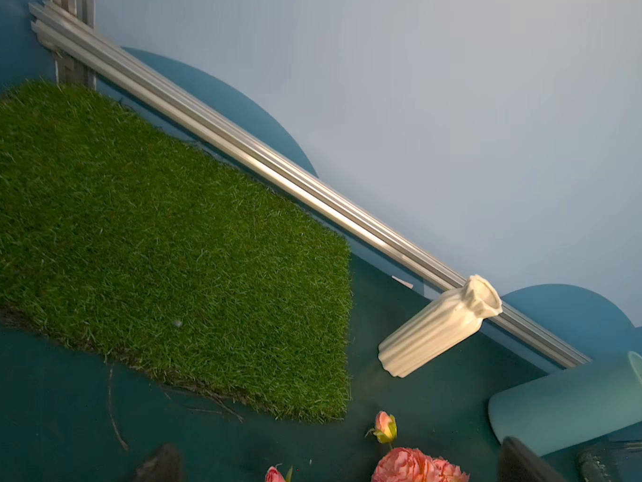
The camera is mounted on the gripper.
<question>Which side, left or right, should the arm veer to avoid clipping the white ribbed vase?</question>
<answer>left</answer>
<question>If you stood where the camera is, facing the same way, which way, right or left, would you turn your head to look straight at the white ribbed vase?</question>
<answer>right</answer>
